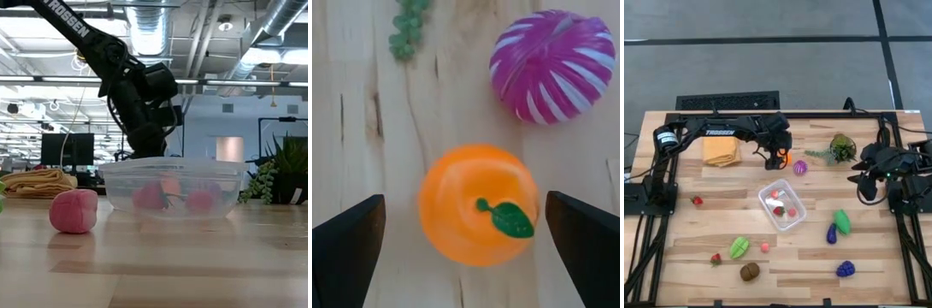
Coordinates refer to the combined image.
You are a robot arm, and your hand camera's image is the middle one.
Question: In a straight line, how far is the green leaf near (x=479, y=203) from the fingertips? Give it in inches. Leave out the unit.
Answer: 0.3

